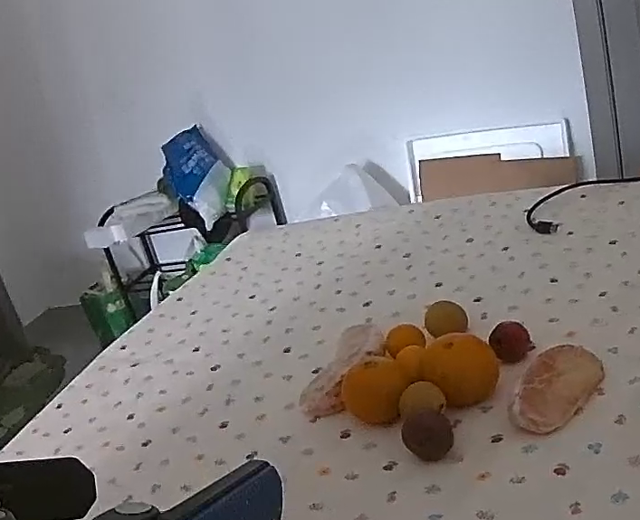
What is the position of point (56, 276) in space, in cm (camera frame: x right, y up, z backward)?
(-113.4, -5.1, -273.2)

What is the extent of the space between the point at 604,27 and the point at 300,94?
34.89 inches

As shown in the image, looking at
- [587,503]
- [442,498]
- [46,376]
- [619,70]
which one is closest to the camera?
[587,503]

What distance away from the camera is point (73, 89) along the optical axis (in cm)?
230.9

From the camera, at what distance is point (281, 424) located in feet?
1.28

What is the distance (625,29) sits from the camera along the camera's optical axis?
1513mm

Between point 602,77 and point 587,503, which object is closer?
point 587,503

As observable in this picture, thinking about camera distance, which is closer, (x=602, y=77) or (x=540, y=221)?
(x=540, y=221)

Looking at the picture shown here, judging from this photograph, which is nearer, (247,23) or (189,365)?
(189,365)

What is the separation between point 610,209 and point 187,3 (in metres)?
1.79

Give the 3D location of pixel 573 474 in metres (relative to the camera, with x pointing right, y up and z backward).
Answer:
(0.110, -0.096, -0.273)

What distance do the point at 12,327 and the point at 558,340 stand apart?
2.77 meters

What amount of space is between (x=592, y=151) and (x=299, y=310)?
1406 millimetres

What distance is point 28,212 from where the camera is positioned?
264.8 centimetres

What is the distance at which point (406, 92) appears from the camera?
1847 millimetres

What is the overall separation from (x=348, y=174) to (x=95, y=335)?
1.24 metres

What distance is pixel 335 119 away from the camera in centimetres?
196.6

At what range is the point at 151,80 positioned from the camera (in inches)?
85.23

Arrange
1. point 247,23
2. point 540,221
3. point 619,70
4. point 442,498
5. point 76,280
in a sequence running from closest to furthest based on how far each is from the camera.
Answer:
point 442,498 → point 540,221 → point 619,70 → point 247,23 → point 76,280

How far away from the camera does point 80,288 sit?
269.7 cm

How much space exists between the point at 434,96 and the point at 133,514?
1.82m

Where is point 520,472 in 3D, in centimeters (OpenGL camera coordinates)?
(8.8, -9.7, -28.6)

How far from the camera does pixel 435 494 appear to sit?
0.29 metres
